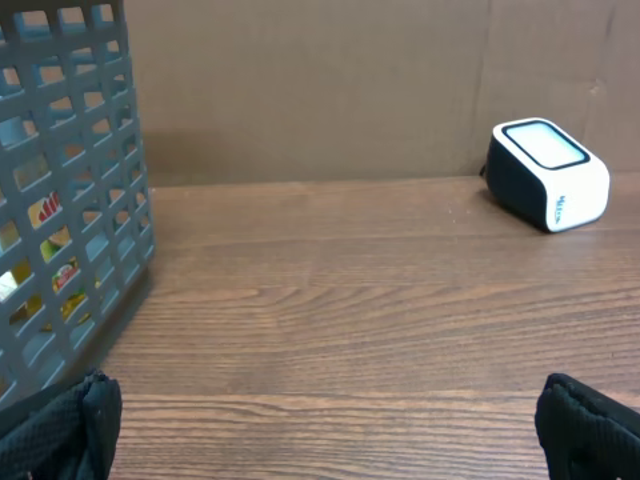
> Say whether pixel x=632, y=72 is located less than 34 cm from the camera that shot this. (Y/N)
N
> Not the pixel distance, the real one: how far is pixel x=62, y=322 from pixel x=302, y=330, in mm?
around 174 mm
